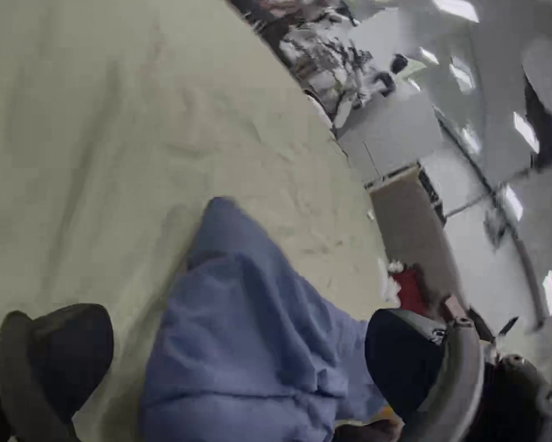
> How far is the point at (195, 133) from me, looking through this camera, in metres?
0.207 metres or so.
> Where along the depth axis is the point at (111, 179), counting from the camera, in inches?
The depth is 4.7 inches.
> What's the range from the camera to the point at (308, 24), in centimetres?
Its depth is about 273.4 centimetres.
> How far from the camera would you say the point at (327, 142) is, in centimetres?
Around 84.7 centimetres.
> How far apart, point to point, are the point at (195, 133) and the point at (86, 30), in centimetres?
15.3 centimetres or so.
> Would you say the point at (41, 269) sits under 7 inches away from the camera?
yes
